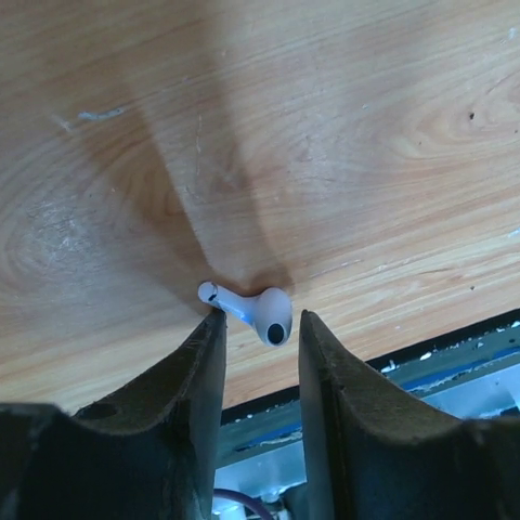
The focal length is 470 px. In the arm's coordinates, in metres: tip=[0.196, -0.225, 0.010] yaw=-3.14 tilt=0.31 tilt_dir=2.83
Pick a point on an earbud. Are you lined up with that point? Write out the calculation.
Earbud: pixel (265, 309)
Going straight down, the gripper lands at: (257, 306)
Gap right in the picture ≈ 0.000 m
Gap up in the picture ≈ 0.014 m
Picture right, in the arm's axes = (cos(yaw), sin(yaw)) = (cos(-3.14), sin(-3.14)) = (-1.000, -0.002)
Picture up, in the arm's axes = (-sin(yaw), cos(yaw)) = (0.002, -1.000)
Move = gap right × picture right + gap up × picture up = 0.000 × (-1.000, -0.002) + 0.014 × (0.002, -1.000) = (0.000, -0.014) m
Goal = tip + move = (0.196, -0.225) + (0.000, -0.014) = (0.196, -0.239) m
Distance to move = √(0.000² + (-0.014)²) = 0.014 m
Lined up (within 0.02 m)? 0.014 < 0.02, so yes
